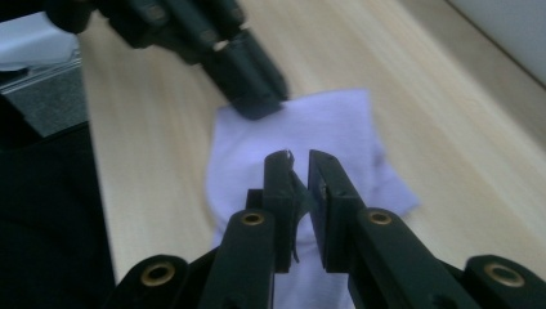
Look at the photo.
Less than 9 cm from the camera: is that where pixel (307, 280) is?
no

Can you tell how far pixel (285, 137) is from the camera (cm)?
16.4 cm

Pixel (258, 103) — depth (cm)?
13.5 cm

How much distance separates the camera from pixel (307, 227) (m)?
0.131 m

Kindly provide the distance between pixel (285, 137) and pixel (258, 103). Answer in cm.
3.6 cm

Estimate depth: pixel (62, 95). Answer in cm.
118.4 cm

